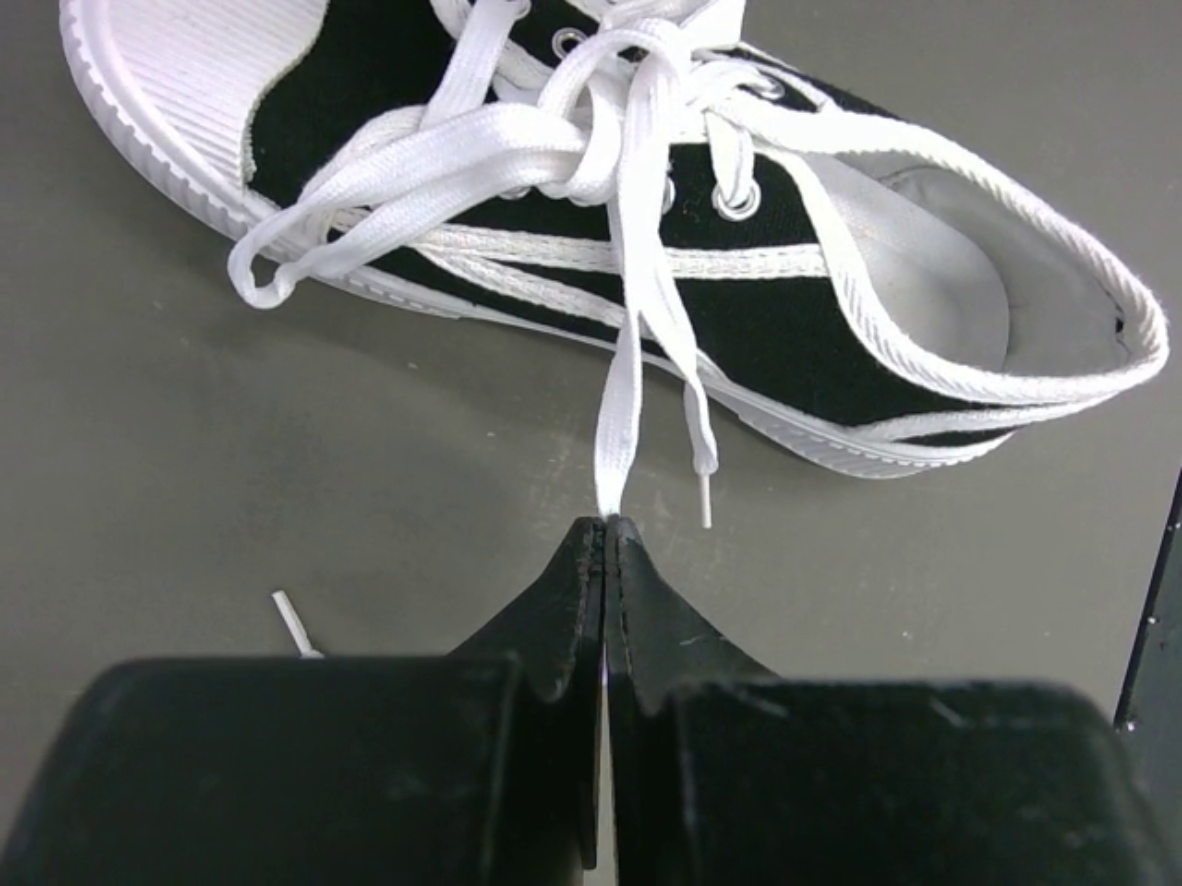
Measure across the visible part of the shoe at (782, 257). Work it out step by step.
Physical span ≈ 18.6 cm
Edge pixels: (231, 257), (1114, 257)
Span in pixels = 1114 − 231 = 883 px
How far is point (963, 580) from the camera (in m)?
0.245
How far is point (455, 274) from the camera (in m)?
0.149
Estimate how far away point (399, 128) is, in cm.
14.3
